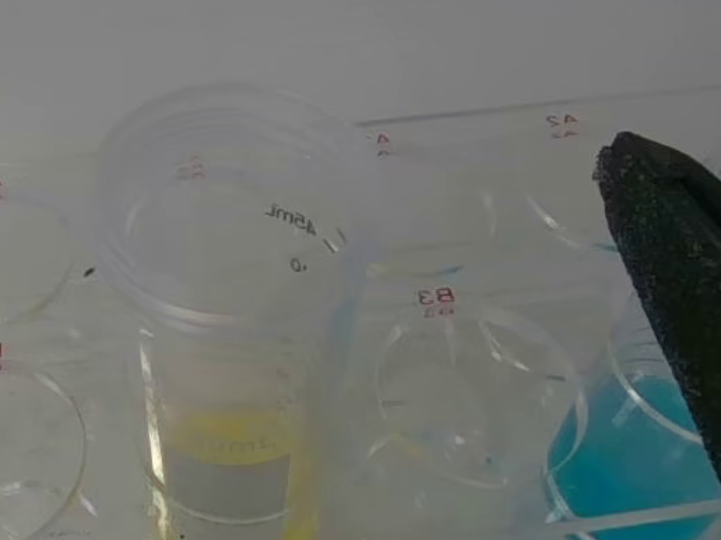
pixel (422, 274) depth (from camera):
0.25m
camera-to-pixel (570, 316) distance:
0.25m
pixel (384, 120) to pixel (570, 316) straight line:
0.08m
